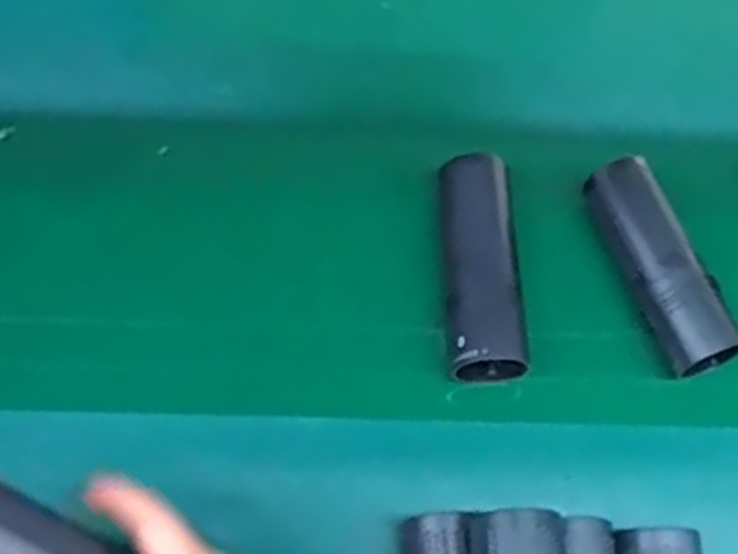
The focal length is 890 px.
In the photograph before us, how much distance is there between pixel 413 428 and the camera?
24.36 inches

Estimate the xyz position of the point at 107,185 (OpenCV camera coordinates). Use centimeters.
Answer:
(-20.3, -7.2, 72.0)

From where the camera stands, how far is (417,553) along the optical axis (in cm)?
55.1

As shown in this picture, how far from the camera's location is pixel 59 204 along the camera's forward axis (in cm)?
72.3

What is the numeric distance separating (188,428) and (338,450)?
0.328 ft

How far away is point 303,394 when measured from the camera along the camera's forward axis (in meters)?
0.75

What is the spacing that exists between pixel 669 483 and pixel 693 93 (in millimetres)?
389

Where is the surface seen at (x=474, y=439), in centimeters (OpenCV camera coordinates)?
(7.4, 11.2, 61.8)

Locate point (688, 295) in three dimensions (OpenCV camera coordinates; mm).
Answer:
(221, 13, 600)

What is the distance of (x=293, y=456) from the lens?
604 millimetres

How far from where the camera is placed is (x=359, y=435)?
2.018 ft

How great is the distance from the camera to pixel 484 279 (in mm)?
622

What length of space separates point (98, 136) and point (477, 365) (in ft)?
1.14

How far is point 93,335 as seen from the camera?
2.305ft

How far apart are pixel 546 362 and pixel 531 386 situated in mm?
23

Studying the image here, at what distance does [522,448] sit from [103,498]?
10.97 inches

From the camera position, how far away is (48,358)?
70.0 cm

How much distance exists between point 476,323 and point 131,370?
276mm
